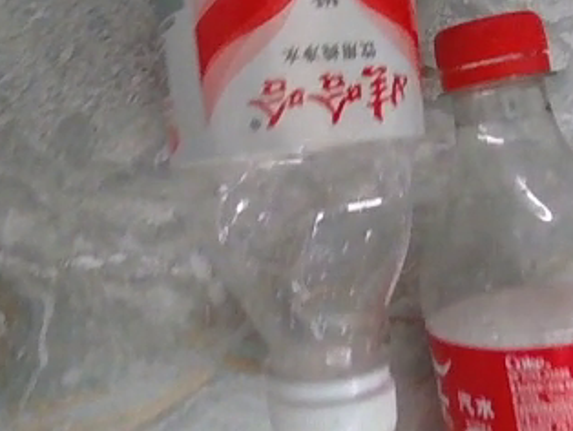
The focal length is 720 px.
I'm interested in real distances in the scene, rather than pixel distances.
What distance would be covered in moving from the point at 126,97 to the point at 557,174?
11.9 centimetres

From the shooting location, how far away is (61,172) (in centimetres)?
19.7

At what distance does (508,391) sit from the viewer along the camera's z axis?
0.182m

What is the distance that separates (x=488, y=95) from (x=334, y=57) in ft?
0.192

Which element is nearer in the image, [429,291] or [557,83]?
[429,291]

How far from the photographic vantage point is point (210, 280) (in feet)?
0.690

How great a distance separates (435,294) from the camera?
0.665ft

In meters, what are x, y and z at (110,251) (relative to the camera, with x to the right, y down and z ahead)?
(-0.050, 0.010, 0.202)

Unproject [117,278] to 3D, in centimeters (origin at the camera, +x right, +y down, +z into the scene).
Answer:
(-4.8, 1.7, 20.3)

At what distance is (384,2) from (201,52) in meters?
0.042

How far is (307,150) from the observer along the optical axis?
0.152 metres

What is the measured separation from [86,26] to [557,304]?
145mm

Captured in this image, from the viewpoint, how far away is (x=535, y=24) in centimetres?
18.7

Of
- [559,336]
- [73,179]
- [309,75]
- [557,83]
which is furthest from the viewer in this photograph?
[557,83]

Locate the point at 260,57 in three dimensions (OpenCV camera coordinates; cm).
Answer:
(-0.6, -3.3, 14.9)

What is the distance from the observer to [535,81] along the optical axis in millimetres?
187

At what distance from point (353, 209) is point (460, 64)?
59 millimetres

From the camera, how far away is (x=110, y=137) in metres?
0.201

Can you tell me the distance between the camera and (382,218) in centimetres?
16.1

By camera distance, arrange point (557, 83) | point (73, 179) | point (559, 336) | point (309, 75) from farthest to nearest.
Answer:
point (557, 83), point (73, 179), point (559, 336), point (309, 75)

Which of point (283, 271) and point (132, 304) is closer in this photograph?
point (283, 271)

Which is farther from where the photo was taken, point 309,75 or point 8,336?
point 8,336

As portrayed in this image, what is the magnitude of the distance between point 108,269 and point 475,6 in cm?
14.3
